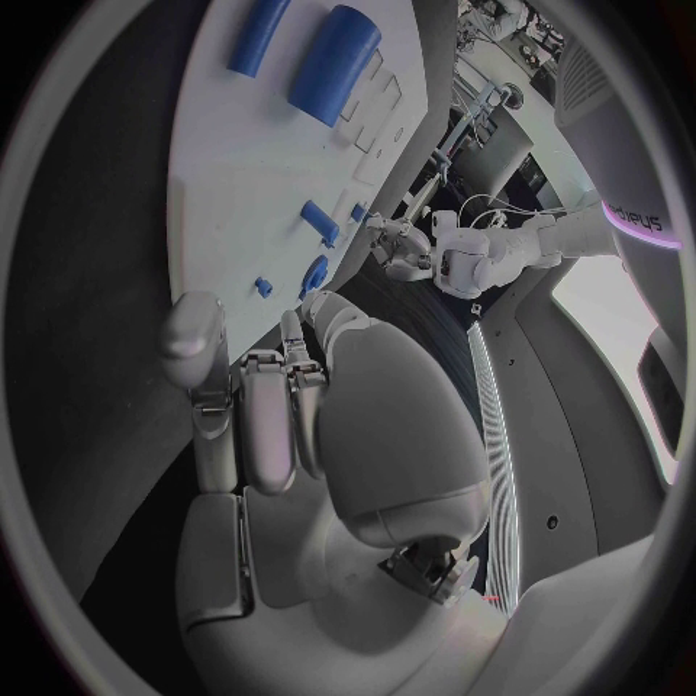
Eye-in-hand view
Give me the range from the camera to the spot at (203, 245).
0.09 metres

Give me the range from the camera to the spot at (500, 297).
2.12 metres

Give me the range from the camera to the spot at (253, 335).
0.27 metres

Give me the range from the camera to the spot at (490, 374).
1.76 metres

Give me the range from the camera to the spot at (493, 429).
1.39 metres

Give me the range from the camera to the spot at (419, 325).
1.91 metres

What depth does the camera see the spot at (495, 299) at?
2.20 metres

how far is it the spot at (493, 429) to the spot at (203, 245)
2.04 metres

